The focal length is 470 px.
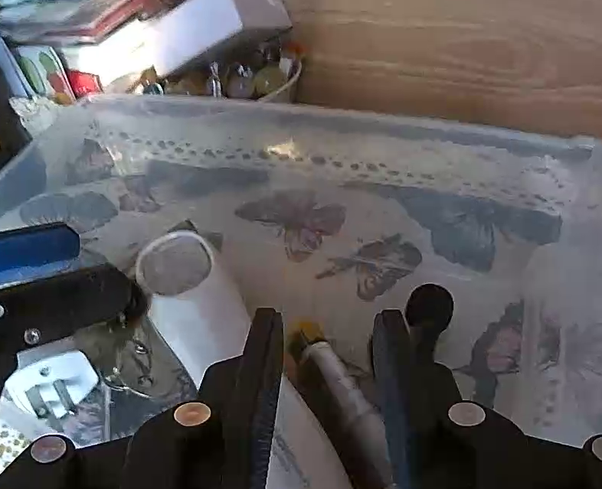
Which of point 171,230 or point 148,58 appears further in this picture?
point 148,58

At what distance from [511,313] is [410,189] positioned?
92 mm

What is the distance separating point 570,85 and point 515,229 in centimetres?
12.1

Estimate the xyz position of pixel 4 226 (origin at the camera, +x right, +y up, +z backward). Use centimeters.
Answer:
(-14.1, 0.6, -19.4)

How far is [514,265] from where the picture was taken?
210 mm

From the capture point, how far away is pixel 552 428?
0.154 meters

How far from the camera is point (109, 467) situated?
0.072 meters

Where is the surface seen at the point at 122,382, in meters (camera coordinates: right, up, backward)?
(-0.075, -0.058, -0.183)

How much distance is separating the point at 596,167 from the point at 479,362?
0.296 ft

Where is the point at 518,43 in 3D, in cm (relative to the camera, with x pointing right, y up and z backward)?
(13.6, 12.5, -25.6)

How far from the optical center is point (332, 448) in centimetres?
14.8

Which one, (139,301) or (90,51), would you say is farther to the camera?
(90,51)

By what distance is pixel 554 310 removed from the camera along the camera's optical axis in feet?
0.621

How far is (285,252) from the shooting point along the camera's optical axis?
0.235 meters

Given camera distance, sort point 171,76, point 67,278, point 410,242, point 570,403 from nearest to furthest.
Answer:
1. point 67,278
2. point 570,403
3. point 410,242
4. point 171,76

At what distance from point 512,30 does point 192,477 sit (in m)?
0.291

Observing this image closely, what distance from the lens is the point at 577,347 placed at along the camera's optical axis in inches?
6.88

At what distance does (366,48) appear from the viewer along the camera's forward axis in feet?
0.992

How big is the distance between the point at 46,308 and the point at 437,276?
165mm

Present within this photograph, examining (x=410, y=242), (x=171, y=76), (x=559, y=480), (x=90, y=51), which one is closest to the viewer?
(x=559, y=480)

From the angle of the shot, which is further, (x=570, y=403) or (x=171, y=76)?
(x=171, y=76)

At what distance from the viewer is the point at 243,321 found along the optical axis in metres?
0.175

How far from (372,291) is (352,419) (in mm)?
72
